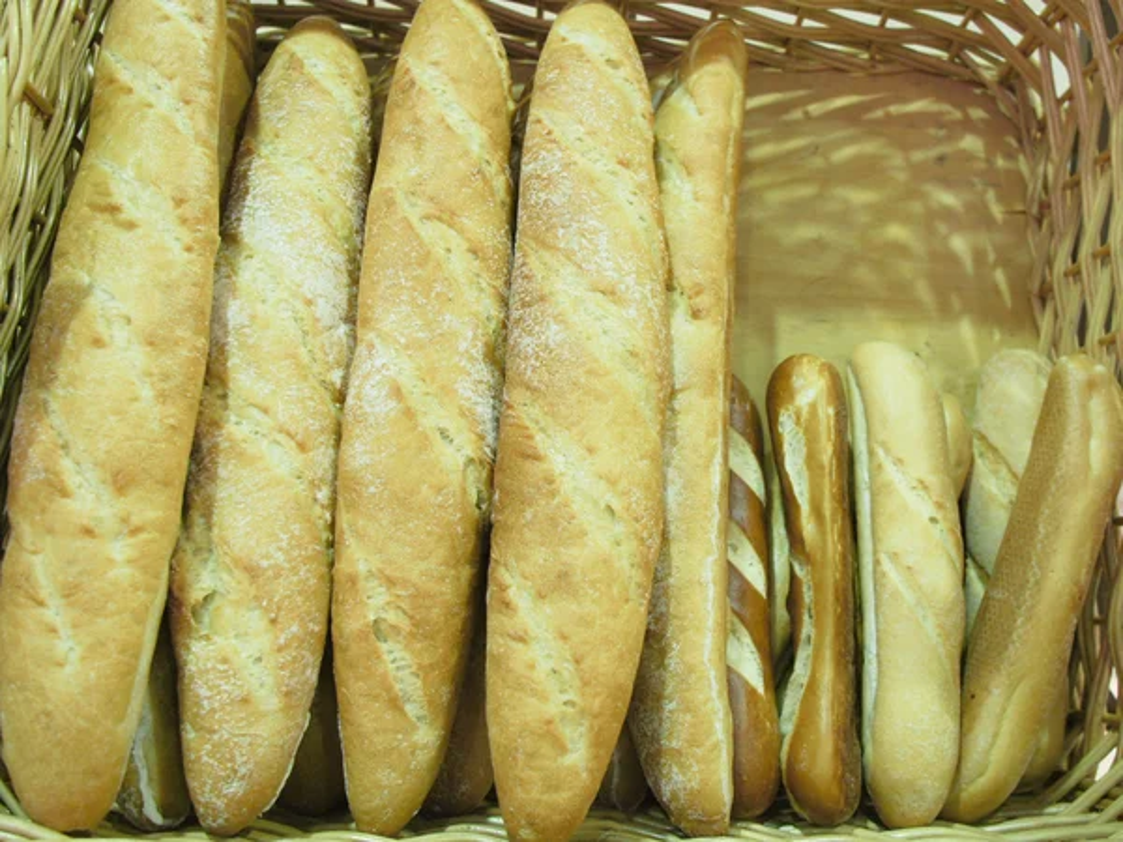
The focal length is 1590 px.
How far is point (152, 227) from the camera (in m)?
0.984
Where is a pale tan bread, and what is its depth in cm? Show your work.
Pixel: (697, 442)
Edges: (685, 829), (708, 27)
Size in pixels = sqrt((708 - 685)^2 + (829 - 27)^2) = 802 px
Physical size ≈ 52.4 cm
Depth = focal length * physical size / size in pixels = 1590 * 52.4 / 802 = 103.9 cm
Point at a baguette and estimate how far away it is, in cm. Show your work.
Pixel: (272, 427)
Edges: (227, 831), (317, 23)
Size in pixels = sqrt((317 - 227)^2 + (831 - 23)^2) = 813 px
Physical size ≈ 51.6 cm
Depth = focal length * physical size / size in pixels = 1590 * 51.6 / 813 = 100.9 cm
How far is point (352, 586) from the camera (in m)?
0.976
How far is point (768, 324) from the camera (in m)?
1.262
